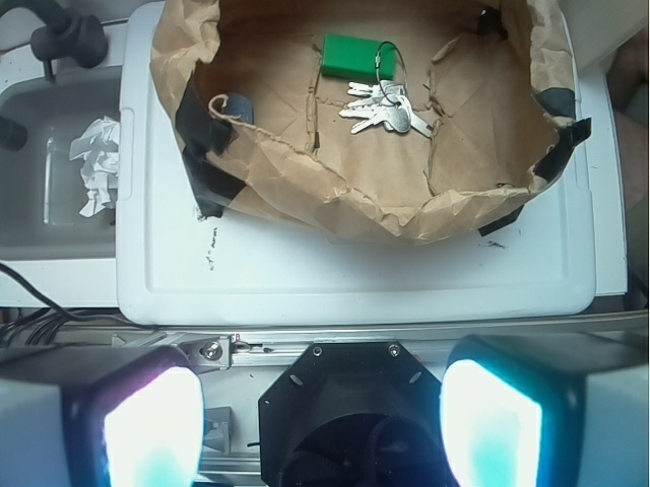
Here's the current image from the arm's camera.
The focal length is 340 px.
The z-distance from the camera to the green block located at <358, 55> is 272 millimetres.
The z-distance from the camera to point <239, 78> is 286 millimetres.
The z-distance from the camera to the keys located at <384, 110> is 283 millimetres.
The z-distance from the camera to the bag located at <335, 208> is 163 millimetres.
